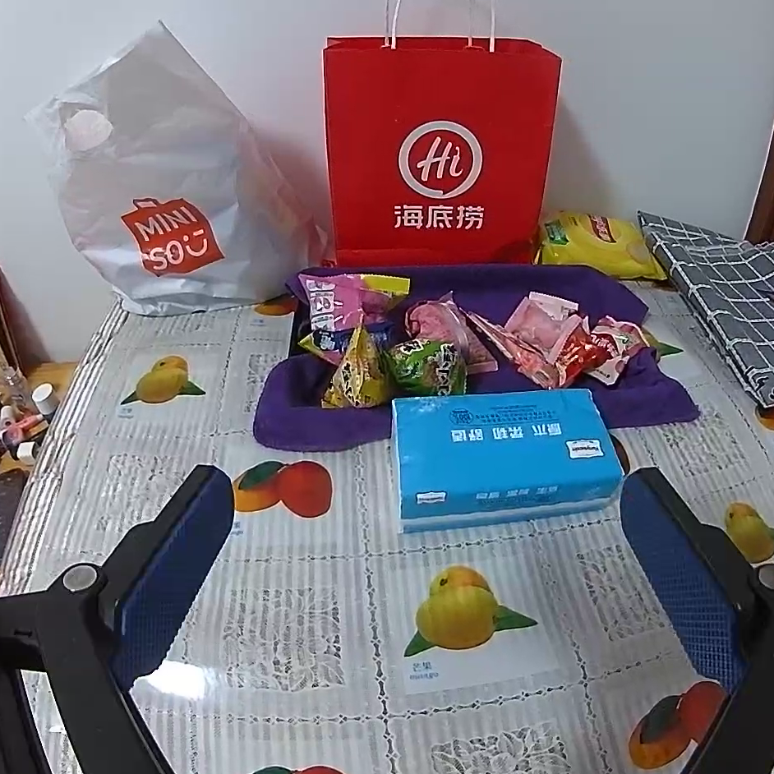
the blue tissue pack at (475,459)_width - 9.2 centimeters
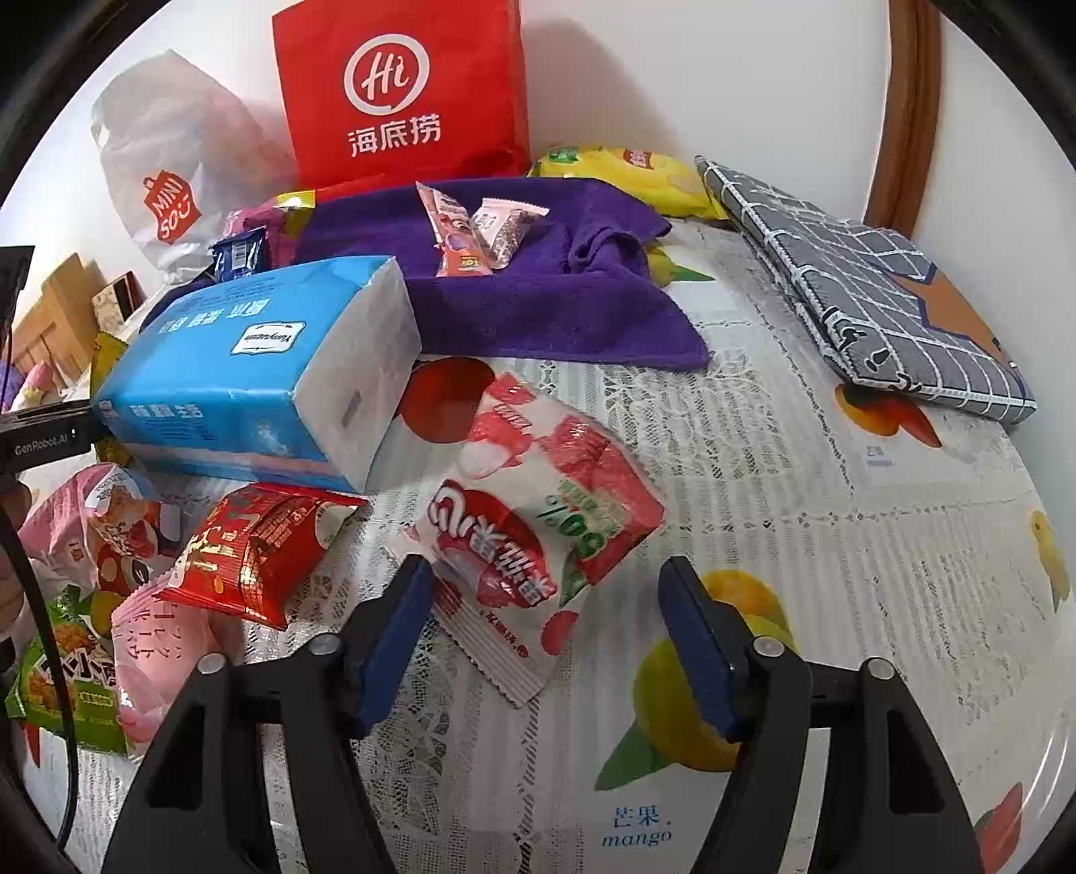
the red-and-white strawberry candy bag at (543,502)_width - 4.5 centimeters
